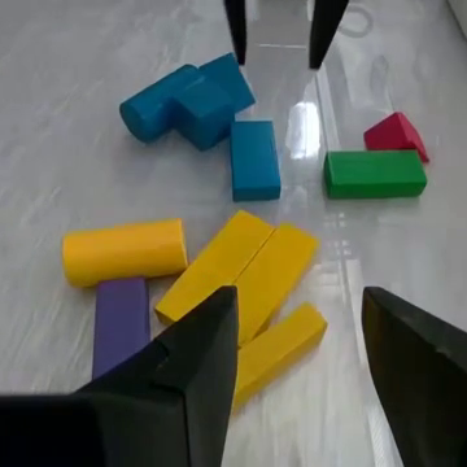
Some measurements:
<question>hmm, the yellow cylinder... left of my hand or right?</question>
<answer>Left</answer>
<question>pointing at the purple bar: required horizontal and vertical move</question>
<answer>7.7 cm left / 5.7 cm down</answer>
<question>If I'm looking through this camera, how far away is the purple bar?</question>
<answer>~20.4 cm</answer>
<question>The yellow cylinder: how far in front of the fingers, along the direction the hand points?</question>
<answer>~10.1 cm</answer>
